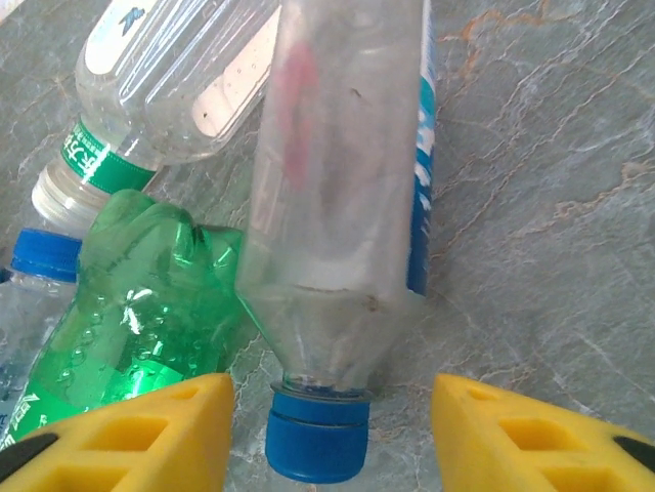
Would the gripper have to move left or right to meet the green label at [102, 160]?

left

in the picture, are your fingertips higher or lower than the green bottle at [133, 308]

Lower.

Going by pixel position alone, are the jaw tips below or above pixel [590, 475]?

Above.

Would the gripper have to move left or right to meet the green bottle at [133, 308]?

left

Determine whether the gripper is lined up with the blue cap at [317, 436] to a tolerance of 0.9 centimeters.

Nope.

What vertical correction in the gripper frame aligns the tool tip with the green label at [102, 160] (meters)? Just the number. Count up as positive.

0.028

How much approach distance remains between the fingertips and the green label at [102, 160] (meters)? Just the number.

0.105

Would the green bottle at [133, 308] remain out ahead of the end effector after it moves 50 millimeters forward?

Nope.

